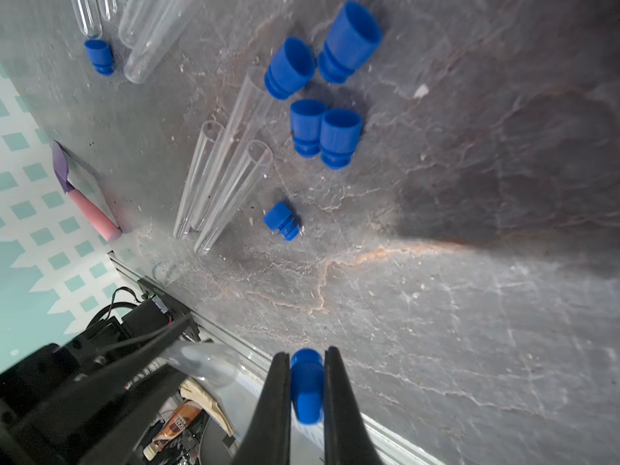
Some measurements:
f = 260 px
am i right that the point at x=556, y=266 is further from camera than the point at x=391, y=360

no

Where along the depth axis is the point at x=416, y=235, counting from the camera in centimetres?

approx. 11.6 cm

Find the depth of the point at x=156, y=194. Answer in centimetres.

approx. 27.3 cm

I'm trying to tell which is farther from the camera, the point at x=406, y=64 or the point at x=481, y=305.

the point at x=481, y=305

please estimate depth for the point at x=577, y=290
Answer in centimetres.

approx. 9.0 cm

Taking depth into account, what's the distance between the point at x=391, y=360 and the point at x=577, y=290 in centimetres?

approx. 10.3 cm

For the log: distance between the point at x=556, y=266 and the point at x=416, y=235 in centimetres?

approx. 4.6 cm

